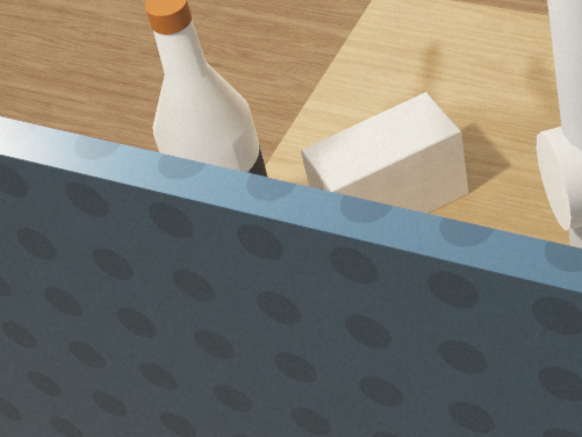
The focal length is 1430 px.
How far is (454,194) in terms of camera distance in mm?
1244

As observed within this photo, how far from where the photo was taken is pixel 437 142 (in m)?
1.193

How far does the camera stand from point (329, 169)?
3.912ft

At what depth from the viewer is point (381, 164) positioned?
1185mm

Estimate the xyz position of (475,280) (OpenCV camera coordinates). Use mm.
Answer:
(69, 23, 530)

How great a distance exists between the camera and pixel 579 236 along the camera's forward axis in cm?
105.5

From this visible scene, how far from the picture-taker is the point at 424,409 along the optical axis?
61.2 centimetres

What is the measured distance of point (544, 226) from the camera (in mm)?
1211

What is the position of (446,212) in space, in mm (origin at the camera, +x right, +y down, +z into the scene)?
(135, -6, 1242)

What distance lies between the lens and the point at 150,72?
2923 millimetres

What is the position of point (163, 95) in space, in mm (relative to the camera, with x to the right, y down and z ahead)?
(-95, -91, 1067)

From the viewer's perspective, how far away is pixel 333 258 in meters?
0.560
